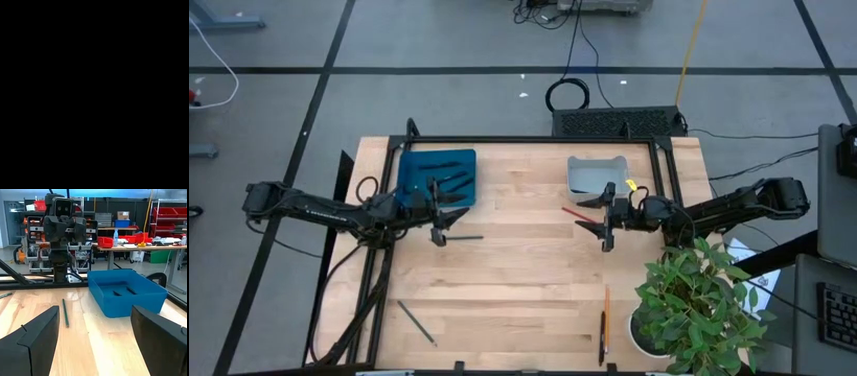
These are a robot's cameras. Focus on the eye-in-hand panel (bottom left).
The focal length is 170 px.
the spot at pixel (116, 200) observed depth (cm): 433.3
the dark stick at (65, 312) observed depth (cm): 48.3
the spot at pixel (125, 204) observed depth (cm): 437.7
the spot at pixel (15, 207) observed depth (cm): 472.3
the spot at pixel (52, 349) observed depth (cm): 8.5
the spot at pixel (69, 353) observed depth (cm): 33.1
